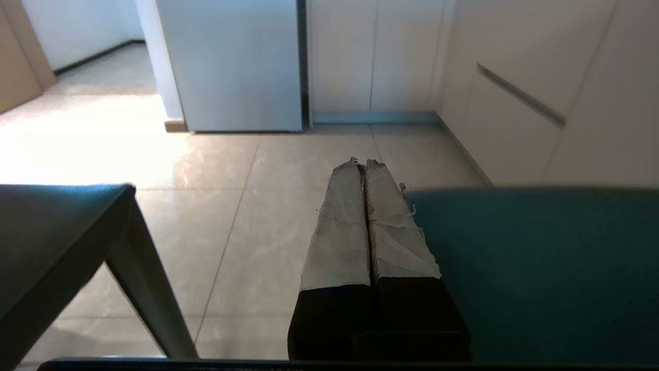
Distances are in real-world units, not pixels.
The straight-line distance between the spot at (278, 94) and the spot at (240, 101) is 0.19m.
Out of the spot at (300, 197) and the spot at (50, 65), the one further from the camera is the spot at (50, 65).
Measured from the camera, the farther of the spot at (517, 18) and the spot at (220, 220) is the spot at (220, 220).
